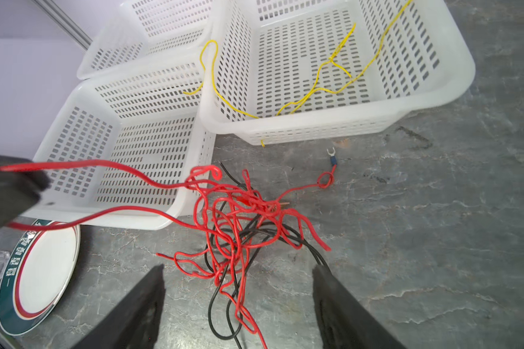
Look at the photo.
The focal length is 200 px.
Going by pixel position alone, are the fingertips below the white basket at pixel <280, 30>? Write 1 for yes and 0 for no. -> 1.
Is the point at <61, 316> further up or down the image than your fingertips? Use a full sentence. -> The point at <61, 316> is further down in the image.
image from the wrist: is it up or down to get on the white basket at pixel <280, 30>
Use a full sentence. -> In the camera picture, the vertical way to aim at the white basket at pixel <280, 30> is up.
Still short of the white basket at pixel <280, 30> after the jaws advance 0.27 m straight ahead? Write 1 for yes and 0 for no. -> 1
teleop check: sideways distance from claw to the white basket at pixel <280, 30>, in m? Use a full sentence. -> Centering the tool tip on the white basket at pixel <280, 30> calls for a sideways translation of 0.092 m to the right.
